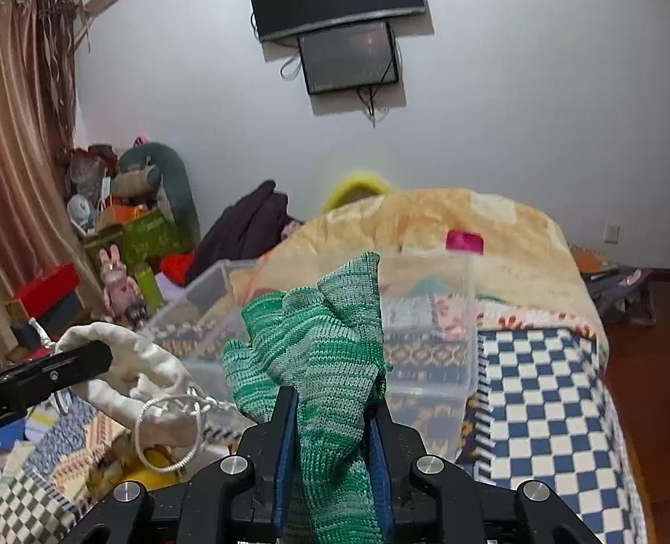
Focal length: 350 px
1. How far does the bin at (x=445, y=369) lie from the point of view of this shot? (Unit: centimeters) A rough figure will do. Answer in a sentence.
From where the picture was taken, the bin at (x=445, y=369) is about 27 centimeters away.
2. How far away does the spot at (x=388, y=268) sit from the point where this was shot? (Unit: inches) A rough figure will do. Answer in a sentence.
The spot at (x=388, y=268) lies at roughly 12 inches from the camera.
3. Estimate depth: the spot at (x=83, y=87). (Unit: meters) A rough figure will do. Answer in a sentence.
The estimated depth of the spot at (x=83, y=87) from the camera is 1.61 meters.
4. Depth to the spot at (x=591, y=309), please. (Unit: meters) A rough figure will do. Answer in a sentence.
Measured from the camera, the spot at (x=591, y=309) is 0.50 meters away.
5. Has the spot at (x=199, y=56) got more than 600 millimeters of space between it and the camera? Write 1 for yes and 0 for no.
1
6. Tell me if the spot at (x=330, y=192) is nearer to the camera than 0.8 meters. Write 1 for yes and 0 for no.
0
